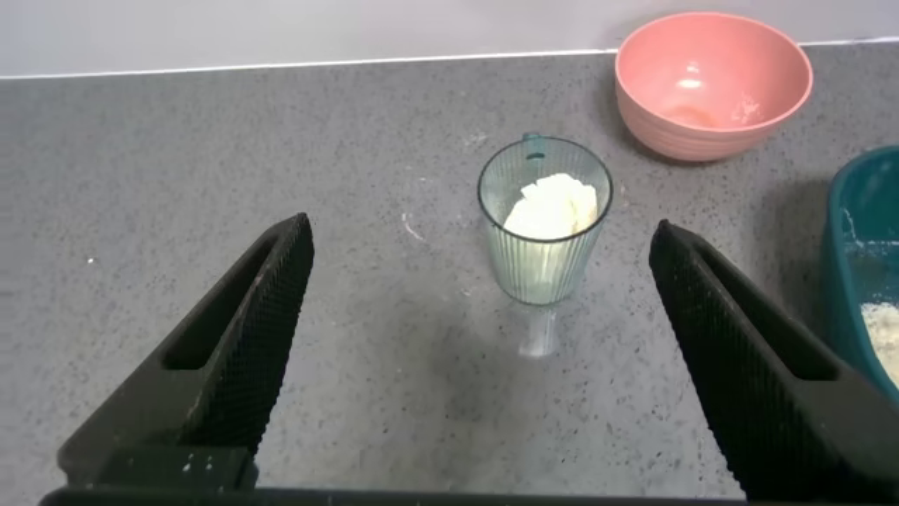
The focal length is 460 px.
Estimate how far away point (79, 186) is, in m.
0.518
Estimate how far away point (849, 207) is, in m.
0.316
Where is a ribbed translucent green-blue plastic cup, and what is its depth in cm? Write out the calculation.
Location: (538, 264)
Endpoints: (480, 195), (595, 240)
Apparent size = √((595 - 480)² + (240 - 195)²) = 123 px
Actual size ≈ 7.8 cm
Depth = focal length · actual size / apparent size = 460 · 7.8 / 123 = 29.2 cm
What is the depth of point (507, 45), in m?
0.526
